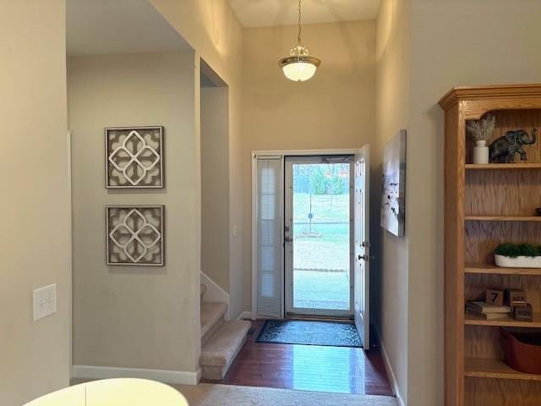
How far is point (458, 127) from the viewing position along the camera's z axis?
204cm

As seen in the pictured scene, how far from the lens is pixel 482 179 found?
7.39 feet

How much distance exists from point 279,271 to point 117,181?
2359 millimetres

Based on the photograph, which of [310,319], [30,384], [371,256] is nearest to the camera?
[30,384]

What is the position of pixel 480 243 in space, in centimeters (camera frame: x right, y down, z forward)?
(132, 25, 227)

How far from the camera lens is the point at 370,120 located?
435 cm

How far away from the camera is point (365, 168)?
3.53 meters

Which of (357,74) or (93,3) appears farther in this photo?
(357,74)

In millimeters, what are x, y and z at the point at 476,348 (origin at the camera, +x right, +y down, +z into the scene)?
(1298, 919, 2277)

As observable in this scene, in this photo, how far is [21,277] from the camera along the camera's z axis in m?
1.29

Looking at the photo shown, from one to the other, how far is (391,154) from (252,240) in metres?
2.21

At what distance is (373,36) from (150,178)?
3.12 metres

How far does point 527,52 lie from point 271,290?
347 centimetres

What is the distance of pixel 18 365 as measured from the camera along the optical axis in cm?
128

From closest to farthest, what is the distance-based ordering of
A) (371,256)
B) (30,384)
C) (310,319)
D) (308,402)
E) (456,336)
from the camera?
(30,384)
(456,336)
(308,402)
(371,256)
(310,319)

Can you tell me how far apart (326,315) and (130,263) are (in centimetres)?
262

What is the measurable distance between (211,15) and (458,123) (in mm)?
2406

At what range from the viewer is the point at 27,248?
1317mm

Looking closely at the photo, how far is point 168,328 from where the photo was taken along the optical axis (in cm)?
295

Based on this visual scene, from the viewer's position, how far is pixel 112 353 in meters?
3.00

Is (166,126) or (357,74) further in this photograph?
(357,74)

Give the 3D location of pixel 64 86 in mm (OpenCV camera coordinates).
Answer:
(-855, -483, 1500)

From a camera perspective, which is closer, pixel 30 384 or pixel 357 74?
pixel 30 384
